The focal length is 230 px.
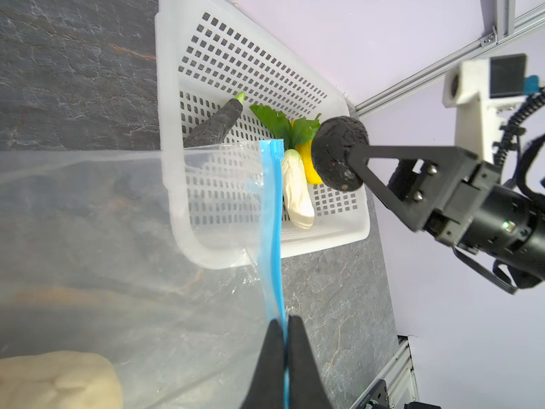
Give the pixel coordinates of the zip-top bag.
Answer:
(109, 230)

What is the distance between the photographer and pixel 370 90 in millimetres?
748

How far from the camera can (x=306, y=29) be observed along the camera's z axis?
1.711ft

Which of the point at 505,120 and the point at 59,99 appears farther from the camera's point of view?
the point at 59,99

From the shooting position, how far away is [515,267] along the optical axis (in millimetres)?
193

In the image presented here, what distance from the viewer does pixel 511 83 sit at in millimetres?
172

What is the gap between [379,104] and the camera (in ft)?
2.533

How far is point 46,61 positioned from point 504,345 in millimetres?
966

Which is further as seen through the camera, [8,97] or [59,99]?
[59,99]

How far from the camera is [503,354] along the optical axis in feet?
1.811

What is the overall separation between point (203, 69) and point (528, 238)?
1.240ft

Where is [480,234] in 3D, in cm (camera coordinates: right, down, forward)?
(17.4, 2.3, 18.6)

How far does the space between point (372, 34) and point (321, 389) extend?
69.5 centimetres

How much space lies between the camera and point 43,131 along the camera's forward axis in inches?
8.34

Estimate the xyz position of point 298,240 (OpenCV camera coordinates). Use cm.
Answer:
(3.2, 4.0, 27.9)

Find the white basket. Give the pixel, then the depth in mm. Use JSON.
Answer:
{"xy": [168, 106], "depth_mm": 186}

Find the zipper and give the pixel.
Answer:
[272, 212]

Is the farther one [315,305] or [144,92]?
[315,305]

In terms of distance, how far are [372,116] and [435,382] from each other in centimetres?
79.1

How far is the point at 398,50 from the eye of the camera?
0.604 m
